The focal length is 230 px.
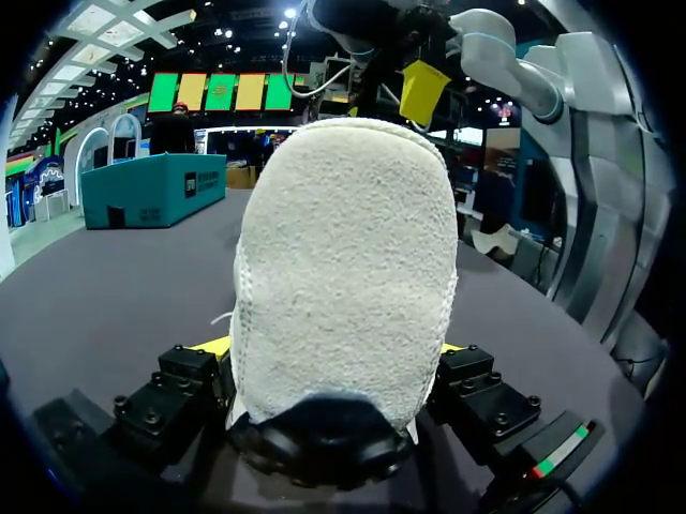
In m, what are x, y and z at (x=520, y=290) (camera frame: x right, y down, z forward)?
(0.271, 0.050, 0.248)

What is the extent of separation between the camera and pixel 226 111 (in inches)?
158.46

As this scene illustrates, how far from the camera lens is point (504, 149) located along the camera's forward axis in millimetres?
2617

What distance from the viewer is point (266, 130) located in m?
4.231

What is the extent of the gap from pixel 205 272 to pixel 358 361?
0.223 m

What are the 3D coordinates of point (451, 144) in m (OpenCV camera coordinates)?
(1.443, -1.393, 2.295)

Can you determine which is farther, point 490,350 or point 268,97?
point 268,97

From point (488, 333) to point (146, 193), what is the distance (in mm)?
549

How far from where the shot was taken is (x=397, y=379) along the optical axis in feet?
0.170

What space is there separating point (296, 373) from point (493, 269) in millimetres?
381

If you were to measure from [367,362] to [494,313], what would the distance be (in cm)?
22.0

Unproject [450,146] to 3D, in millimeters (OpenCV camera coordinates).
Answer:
(1410, -1348, 2278)

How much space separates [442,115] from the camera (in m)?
2.085

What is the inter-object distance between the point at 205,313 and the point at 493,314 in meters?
0.276

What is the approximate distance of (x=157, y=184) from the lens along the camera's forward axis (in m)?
0.305

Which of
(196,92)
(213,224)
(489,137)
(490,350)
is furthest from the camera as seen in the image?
(196,92)

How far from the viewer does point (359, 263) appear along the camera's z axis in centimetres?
5.3

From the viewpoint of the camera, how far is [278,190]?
53mm

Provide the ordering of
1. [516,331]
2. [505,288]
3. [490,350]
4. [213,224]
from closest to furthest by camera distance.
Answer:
[490,350], [516,331], [505,288], [213,224]

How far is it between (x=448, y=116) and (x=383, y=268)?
2.978m

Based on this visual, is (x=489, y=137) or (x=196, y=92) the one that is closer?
(x=489, y=137)

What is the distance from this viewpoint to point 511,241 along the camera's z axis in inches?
66.26

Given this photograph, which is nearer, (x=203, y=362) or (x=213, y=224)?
(x=203, y=362)
